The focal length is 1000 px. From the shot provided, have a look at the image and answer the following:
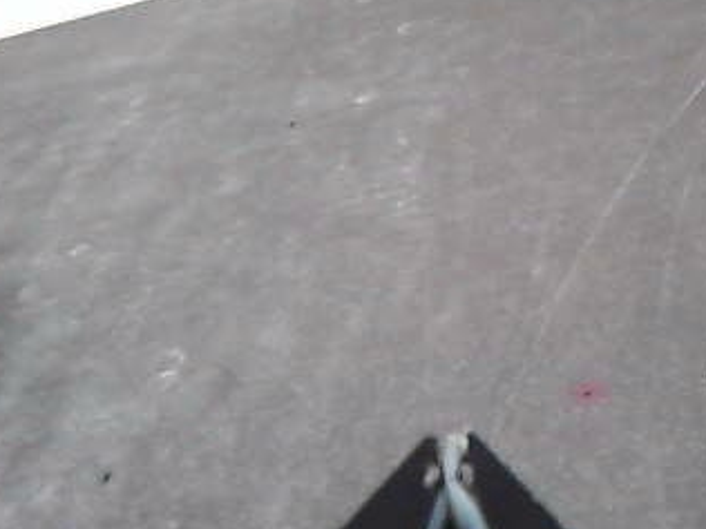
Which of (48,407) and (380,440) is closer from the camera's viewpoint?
(380,440)

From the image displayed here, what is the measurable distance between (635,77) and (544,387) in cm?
19.8

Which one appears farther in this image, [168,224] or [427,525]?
[168,224]

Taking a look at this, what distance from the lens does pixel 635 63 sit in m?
0.451

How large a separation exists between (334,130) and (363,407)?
207mm

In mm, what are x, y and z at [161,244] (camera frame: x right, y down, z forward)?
(-84, -9, 455)

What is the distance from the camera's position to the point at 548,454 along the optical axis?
0.279 meters

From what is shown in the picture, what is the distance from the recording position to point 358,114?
19.69 inches

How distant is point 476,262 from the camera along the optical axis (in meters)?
0.365

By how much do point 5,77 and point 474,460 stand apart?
679 millimetres

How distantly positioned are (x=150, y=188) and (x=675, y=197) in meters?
0.264

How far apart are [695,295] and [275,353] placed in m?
0.146

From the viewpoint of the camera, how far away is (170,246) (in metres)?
0.450

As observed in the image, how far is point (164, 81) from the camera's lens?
625 mm

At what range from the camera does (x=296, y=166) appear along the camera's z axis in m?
0.475

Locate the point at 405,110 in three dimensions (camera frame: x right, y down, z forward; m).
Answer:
(0.025, -0.075, 0.488)

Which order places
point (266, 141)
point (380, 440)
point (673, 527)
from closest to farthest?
1. point (673, 527)
2. point (380, 440)
3. point (266, 141)

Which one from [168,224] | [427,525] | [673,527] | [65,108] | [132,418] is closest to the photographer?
[427,525]

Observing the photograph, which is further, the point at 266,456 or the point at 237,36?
the point at 237,36

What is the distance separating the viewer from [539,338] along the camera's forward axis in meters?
0.320

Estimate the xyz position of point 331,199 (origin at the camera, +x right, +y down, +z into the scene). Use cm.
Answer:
(-0.9, -2.8, 44.0)

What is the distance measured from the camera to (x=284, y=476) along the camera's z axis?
1.012 ft

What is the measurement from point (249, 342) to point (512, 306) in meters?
0.099
